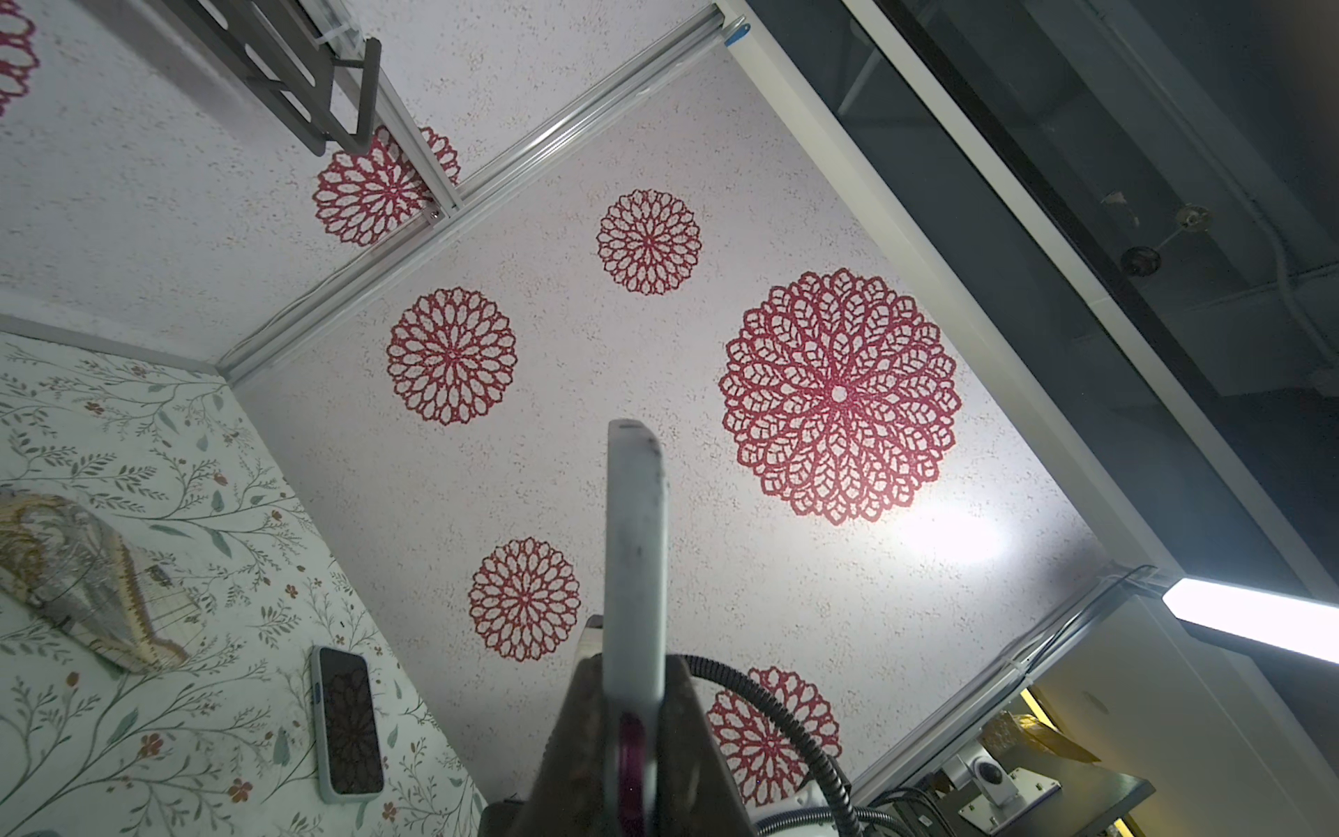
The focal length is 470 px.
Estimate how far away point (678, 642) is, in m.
0.714
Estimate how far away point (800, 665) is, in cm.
71.4
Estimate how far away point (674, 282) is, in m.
0.757
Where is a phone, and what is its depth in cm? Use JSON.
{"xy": [351, 777], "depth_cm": 45.2}
